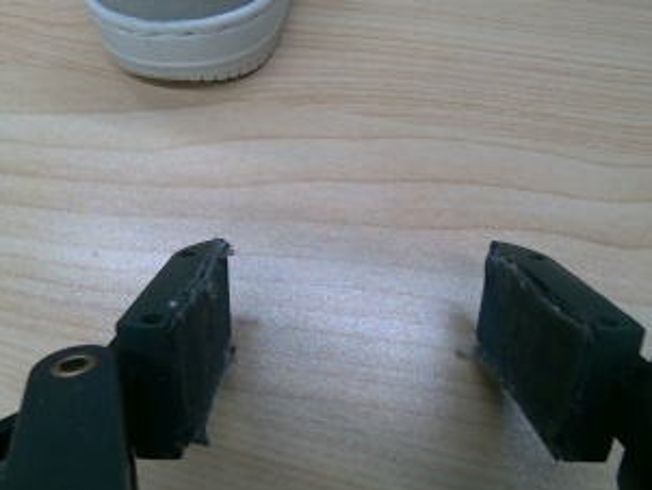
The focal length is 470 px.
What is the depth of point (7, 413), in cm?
9.9
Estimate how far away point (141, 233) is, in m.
0.121
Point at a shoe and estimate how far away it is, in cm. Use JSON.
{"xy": [185, 40], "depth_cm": 12.9}
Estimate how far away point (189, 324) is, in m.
0.071
